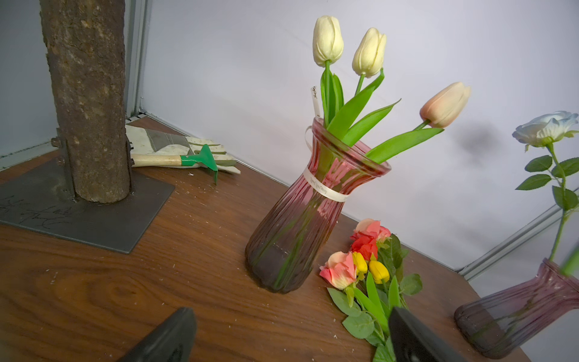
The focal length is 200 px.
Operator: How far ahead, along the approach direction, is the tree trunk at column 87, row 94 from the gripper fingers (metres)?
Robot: 0.154 metres.
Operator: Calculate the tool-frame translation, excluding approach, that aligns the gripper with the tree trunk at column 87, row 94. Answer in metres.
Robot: Left by 0.195 metres and up by 0.082 metres.
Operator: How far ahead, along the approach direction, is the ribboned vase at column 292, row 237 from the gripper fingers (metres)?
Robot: 0.144 metres.
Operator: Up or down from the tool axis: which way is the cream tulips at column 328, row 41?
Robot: Up.
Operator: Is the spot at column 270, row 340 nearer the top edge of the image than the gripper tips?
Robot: No.
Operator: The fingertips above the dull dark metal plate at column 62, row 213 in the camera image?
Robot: No.
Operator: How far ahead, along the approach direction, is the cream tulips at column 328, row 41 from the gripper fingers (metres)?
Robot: 0.206 metres.
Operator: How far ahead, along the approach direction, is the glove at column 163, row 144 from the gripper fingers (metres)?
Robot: 0.352 metres.
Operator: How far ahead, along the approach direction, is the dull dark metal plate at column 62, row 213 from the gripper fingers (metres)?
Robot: 0.138 metres.
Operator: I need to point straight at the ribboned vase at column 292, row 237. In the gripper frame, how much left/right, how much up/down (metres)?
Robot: Right by 0.003 metres and down by 0.070 metres.
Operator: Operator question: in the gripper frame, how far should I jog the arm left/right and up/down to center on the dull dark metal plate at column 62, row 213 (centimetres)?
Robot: Left by 26.1 centimetres and down by 3.2 centimetres.
